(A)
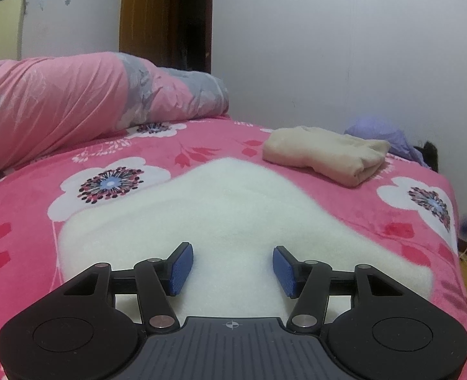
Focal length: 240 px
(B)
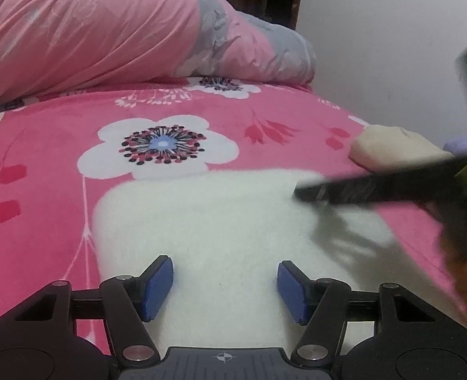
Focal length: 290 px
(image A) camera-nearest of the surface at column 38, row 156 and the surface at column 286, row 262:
the surface at column 286, row 262
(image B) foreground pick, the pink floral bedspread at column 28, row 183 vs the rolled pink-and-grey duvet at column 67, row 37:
the pink floral bedspread
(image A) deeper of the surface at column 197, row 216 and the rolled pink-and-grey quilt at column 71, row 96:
the rolled pink-and-grey quilt at column 71, row 96
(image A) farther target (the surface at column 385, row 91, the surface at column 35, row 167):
the surface at column 385, row 91
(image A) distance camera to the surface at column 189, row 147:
614 millimeters
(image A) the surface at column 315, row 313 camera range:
64 millimeters
